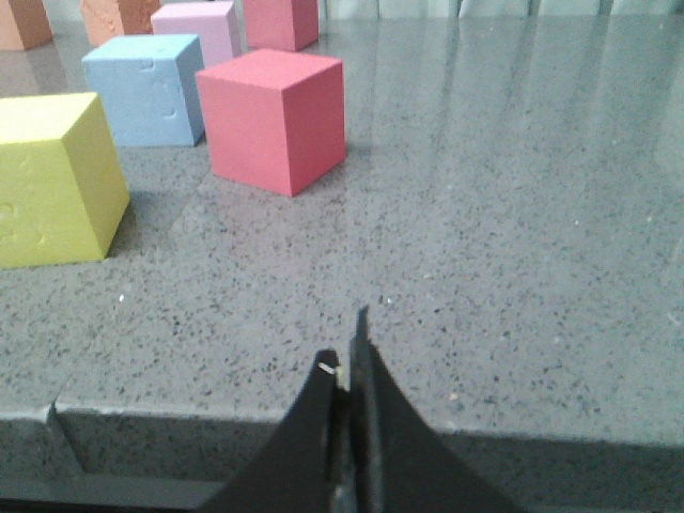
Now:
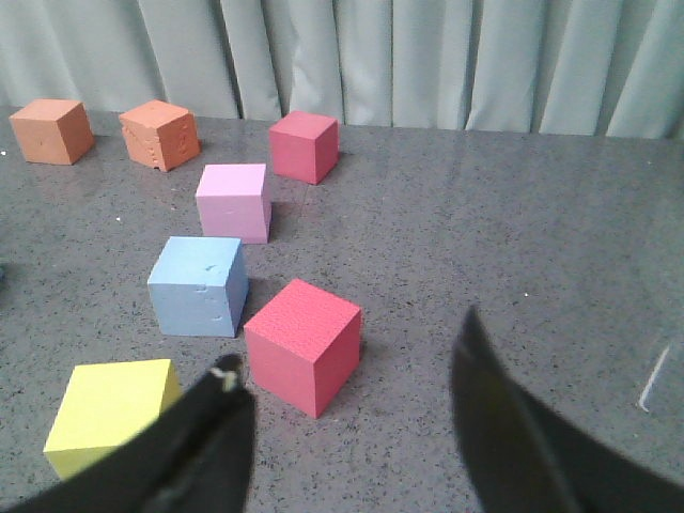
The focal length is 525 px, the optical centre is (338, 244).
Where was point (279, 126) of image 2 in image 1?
out of view
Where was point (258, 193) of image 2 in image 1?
[223, 14]
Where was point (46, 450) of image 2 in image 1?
out of view
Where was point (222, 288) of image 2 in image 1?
[173, 62]
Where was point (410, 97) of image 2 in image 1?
out of view
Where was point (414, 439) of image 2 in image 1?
[414, 207]
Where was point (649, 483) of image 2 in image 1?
on the gripper
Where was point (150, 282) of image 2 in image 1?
[86, 60]
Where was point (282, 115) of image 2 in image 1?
hidden
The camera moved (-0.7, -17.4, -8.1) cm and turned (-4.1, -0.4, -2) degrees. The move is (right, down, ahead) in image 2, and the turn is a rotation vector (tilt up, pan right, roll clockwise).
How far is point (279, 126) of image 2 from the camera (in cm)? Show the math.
Same point in image 1: out of view, so can't triangulate
Depth ≈ 61.8 cm
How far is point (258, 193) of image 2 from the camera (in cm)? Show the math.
Same point in image 1: (223, 14)
Lens distortion: small
Corrected for the turn = (223, 14) rotated by (4.1, 0.4, 2) degrees = (232, -36)
Disparity in y = -36 - 193 = -229 px
Pixels from centre = -36 - 244 = -280 px
Depth = (focal length × move down - pixels from centre × move ahead) / disparity = (525 × (-17.4) - (-280) × (-8.1)) / (-229) = (-9135 - 2268) / (-229) = -11403 / (-229) = 49.8 cm
